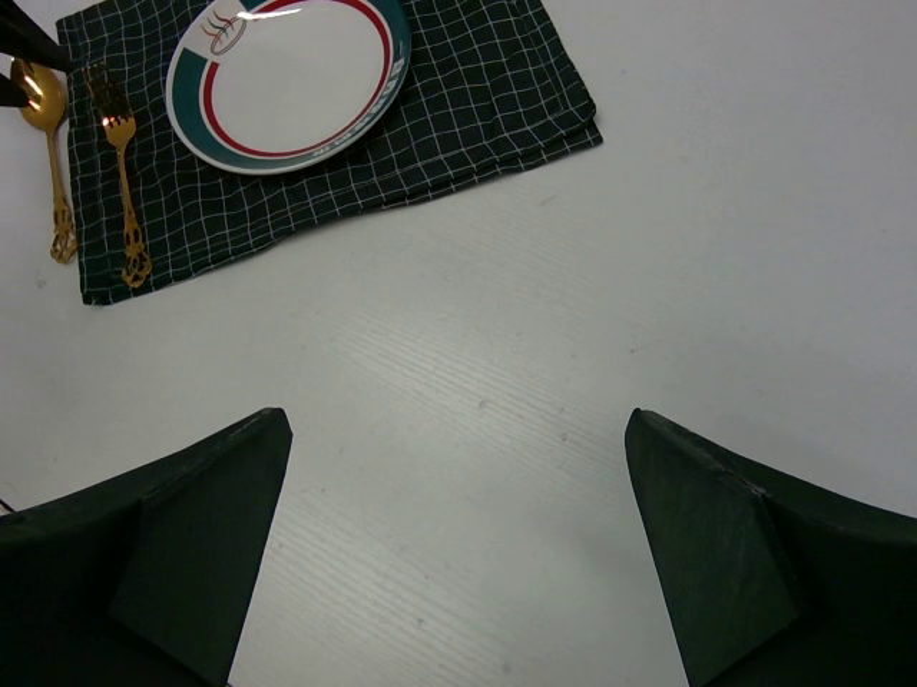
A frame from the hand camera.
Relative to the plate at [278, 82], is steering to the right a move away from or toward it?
away from
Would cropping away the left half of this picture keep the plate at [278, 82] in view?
no
